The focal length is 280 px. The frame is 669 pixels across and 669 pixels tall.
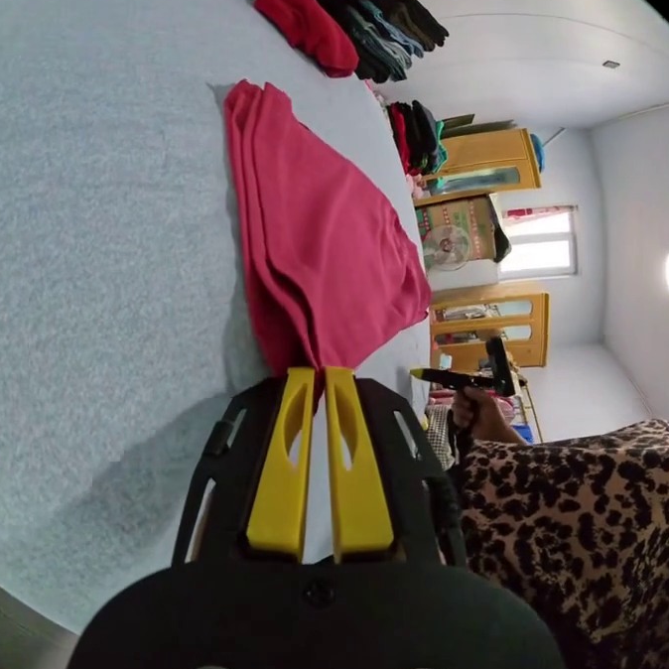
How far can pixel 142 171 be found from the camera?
0.111m

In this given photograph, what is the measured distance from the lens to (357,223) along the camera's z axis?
0.349m

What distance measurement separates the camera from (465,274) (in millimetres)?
3292

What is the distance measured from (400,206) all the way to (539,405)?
2.738m

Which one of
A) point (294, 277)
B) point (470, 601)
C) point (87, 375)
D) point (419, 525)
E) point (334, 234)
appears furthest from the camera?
point (334, 234)

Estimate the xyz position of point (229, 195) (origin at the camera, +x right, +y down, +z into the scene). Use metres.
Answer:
(-0.067, -0.094, 0.166)

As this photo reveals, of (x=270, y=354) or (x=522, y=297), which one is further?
(x=522, y=297)

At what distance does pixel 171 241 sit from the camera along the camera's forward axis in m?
0.128

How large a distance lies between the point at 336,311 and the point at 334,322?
15 mm

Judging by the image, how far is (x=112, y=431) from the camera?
0.292 feet

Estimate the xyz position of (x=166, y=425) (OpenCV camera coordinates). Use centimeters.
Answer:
(-8.0, 4.1, 11.3)

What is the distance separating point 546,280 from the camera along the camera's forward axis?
3.040 m

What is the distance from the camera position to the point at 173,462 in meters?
0.112

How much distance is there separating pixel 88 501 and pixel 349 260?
30.1 cm

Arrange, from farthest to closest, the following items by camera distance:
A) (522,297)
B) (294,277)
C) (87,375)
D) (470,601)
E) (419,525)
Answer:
(522,297) → (294,277) → (87,375) → (419,525) → (470,601)

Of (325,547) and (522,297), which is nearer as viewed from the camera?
(325,547)

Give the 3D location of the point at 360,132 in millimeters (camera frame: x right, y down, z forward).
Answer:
(59, -421, 504)

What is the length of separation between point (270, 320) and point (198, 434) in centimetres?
8.2

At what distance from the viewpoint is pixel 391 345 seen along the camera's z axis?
41.6 cm

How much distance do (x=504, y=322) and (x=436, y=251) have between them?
1328mm

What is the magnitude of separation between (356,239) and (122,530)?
34.9 cm

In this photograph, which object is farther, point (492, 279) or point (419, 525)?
point (492, 279)

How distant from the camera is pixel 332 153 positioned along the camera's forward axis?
0.976ft
